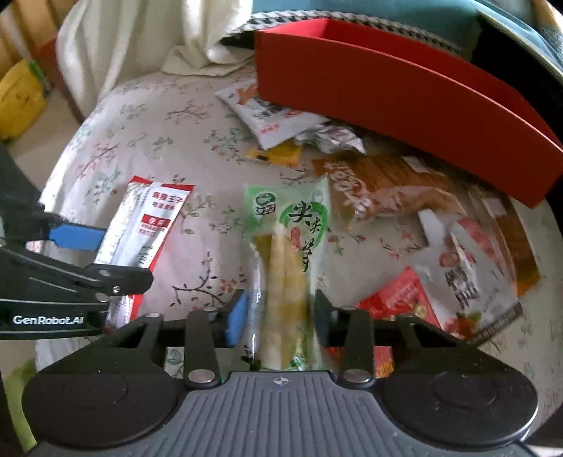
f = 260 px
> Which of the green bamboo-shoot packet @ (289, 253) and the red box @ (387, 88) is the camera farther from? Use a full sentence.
Comparing the green bamboo-shoot packet @ (289, 253) with the red box @ (387, 88), the object at greater depth is the red box.
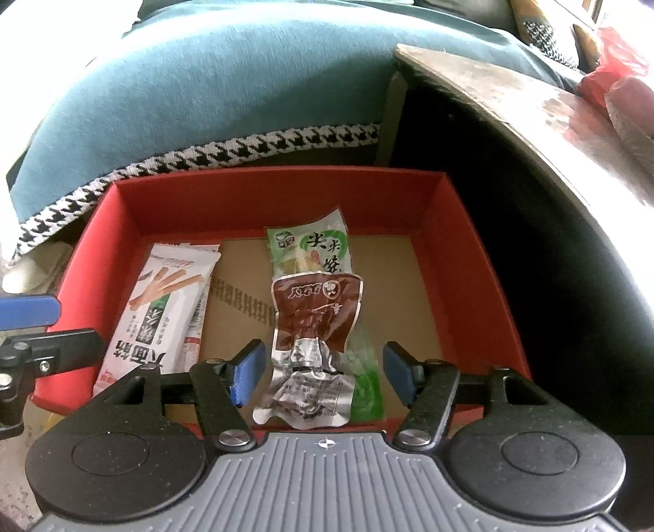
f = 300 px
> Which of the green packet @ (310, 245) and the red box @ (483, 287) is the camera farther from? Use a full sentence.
Comparing the green packet @ (310, 245) with the red box @ (483, 287), the object at greater depth is the green packet.
